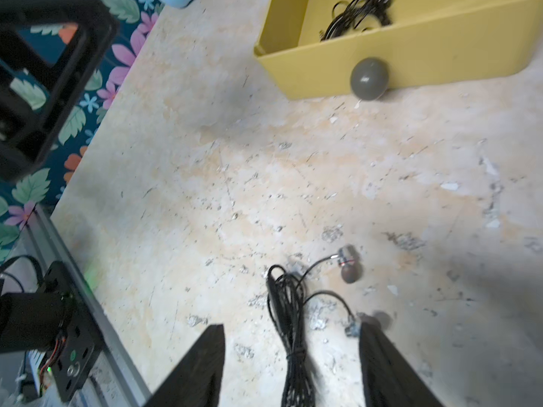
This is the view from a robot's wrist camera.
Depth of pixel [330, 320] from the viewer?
Around 18.1 centimeters
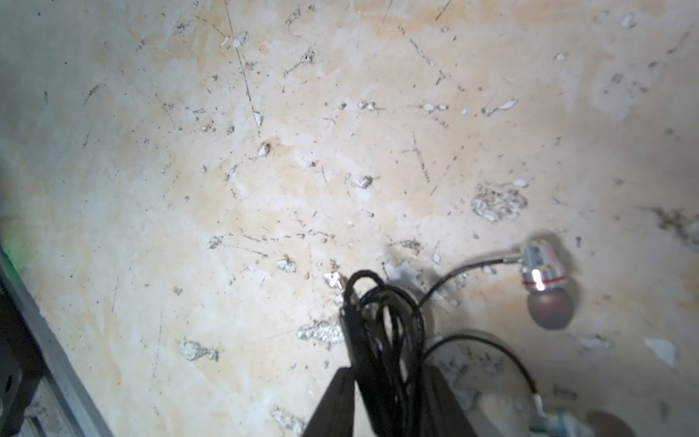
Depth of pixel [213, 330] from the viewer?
Around 14.2 centimeters
